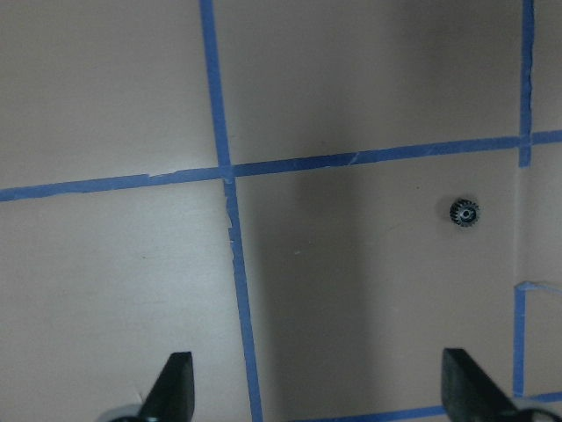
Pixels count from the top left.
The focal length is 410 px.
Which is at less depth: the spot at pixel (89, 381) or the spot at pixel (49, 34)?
the spot at pixel (49, 34)
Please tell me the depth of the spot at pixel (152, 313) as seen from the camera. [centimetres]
35.4 centimeters
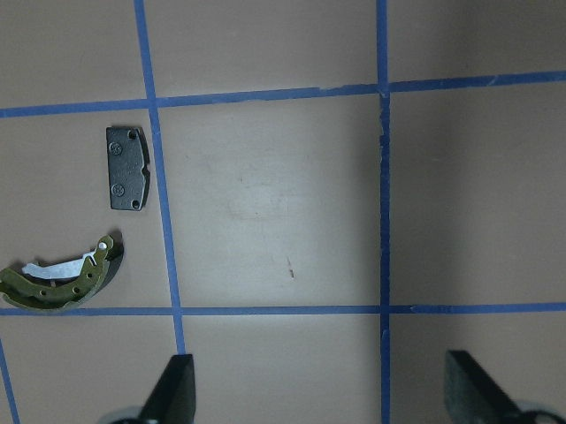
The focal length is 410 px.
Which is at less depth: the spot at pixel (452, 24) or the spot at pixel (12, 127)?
the spot at pixel (452, 24)
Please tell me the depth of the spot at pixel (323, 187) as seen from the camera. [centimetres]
43.4 centimeters
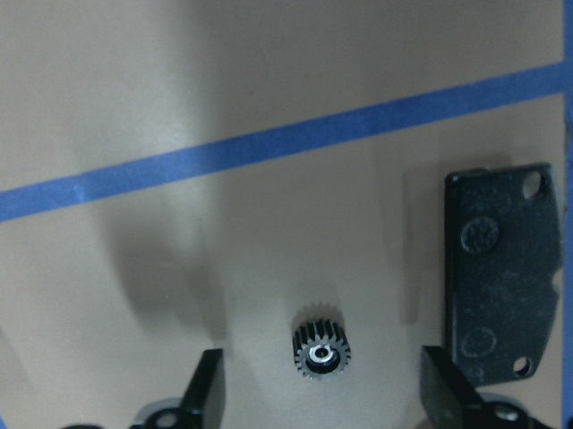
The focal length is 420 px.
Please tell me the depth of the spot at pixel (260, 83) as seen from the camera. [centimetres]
13.2 centimeters
